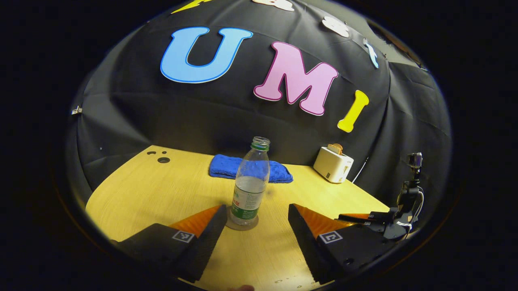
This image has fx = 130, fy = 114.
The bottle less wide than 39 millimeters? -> no
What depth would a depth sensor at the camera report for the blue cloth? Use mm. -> 451 millimeters
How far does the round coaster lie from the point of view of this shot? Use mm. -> 228 millimeters
